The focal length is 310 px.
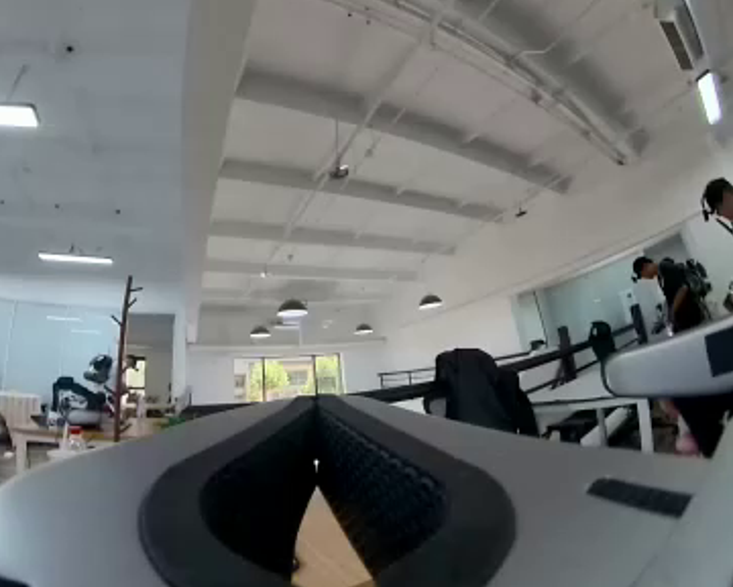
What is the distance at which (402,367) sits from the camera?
24.274ft

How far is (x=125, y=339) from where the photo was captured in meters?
1.445

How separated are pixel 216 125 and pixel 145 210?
4197mm

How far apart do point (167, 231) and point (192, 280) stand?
2.671 metres

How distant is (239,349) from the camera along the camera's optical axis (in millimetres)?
6188

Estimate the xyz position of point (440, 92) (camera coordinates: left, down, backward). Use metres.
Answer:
(-0.856, -2.088, -2.850)

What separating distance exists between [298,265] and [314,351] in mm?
1936

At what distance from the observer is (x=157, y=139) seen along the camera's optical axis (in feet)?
9.040

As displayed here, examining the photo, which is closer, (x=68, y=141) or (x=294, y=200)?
(x=68, y=141)

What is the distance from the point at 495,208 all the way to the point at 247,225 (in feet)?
15.583

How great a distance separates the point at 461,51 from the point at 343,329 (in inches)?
229.86

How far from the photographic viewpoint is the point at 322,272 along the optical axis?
6.682 m

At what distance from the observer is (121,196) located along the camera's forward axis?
354.3 centimetres

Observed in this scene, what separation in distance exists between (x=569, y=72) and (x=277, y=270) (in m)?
5.853

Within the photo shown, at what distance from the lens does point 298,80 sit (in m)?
2.432

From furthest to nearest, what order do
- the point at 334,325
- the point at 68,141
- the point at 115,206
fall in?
the point at 334,325 > the point at 115,206 > the point at 68,141

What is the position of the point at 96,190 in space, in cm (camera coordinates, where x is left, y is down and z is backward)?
(392.6, -141.8, -328.3)

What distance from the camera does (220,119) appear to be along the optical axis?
1058 mm

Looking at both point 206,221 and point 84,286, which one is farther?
point 84,286

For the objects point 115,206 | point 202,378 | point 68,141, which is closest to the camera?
point 68,141

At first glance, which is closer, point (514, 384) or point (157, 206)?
point (514, 384)

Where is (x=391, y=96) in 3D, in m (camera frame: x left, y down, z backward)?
(-0.321, -2.020, -2.814)

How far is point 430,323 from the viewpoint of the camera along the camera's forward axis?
748.3cm
